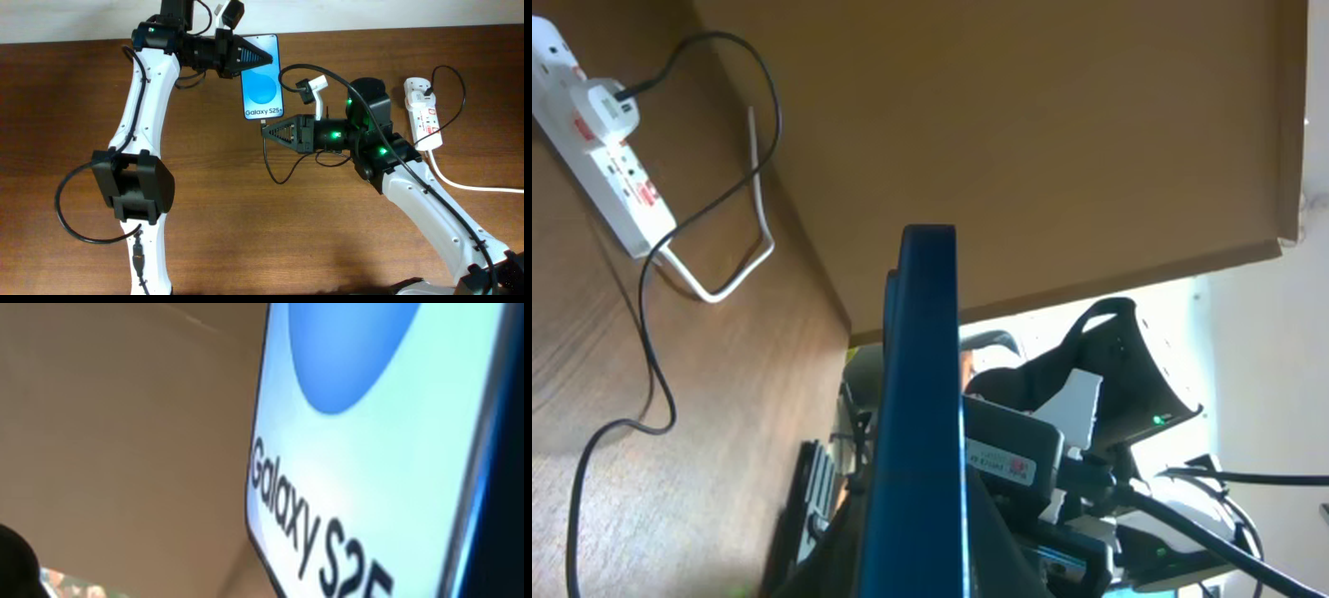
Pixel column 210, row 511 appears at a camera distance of 92.6 centimeters.
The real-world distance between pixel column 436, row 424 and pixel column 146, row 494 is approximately 87.2 centimeters.
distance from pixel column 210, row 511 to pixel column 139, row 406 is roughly 18.5 centimeters
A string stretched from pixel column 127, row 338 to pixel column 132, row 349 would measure 1.5 centimeters.
